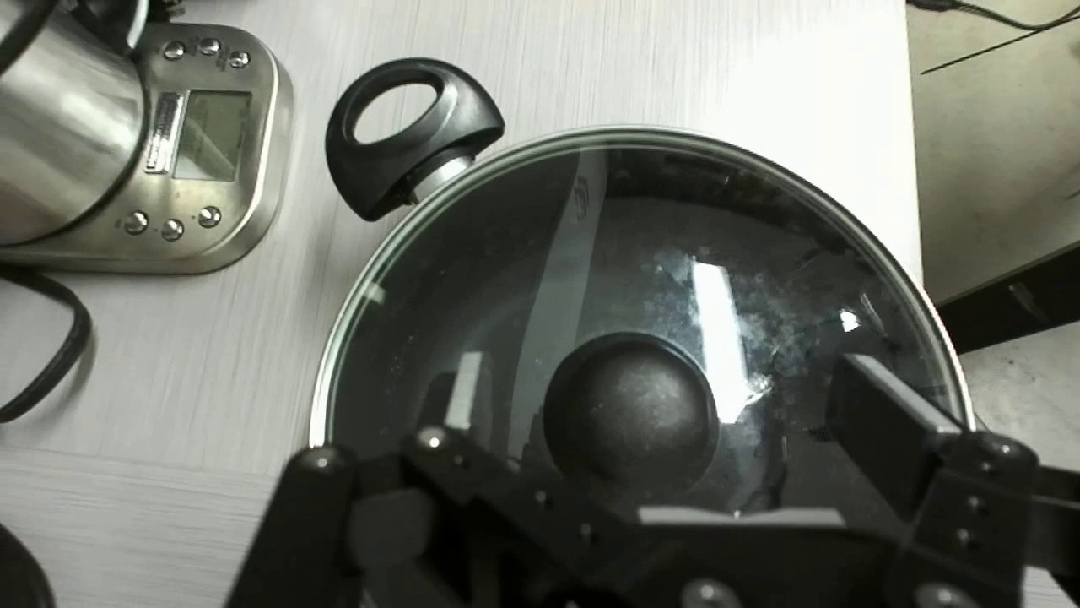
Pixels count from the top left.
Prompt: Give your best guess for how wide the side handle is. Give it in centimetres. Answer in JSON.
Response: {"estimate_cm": 8.0}

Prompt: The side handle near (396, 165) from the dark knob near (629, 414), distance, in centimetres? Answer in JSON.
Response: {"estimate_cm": 15.4}

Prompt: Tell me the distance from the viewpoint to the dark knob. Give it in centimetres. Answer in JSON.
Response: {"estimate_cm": 21.1}

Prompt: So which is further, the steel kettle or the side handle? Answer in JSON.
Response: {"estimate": "steel kettle"}

